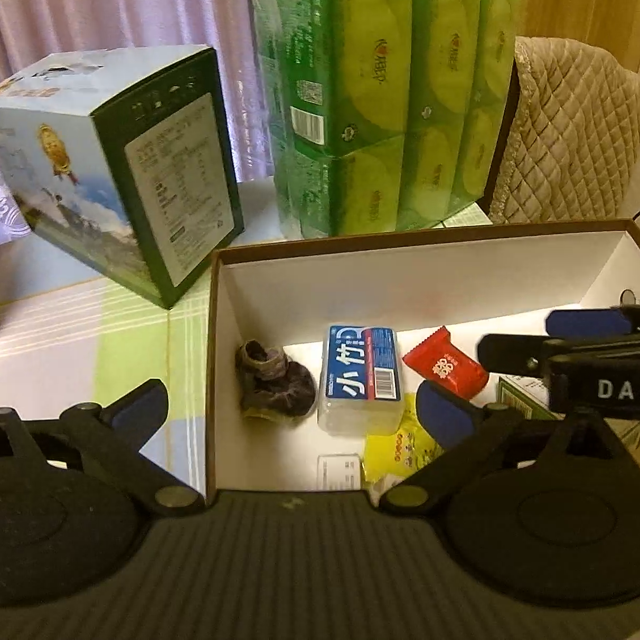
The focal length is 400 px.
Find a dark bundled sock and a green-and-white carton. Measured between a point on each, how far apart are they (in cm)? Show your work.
Dark bundled sock: pixel (274, 382), depth ≈ 26.9 cm
Green-and-white carton: pixel (134, 176), depth ≈ 25.4 cm
Difference across the image ≈ 17.5 cm
Depth difference = 26.9 − 25.4 = 1.5 cm
Total distance = √(difference across the image² + depth difference²) = √(17.5² + 1.5²) = 17.6 cm
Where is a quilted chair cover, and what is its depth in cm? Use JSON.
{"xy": [572, 128], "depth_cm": 42.8}
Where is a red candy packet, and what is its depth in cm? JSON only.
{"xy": [443, 368], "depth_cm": 28.1}
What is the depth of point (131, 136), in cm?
23.6
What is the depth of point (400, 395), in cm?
23.9
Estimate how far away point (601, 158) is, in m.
0.492
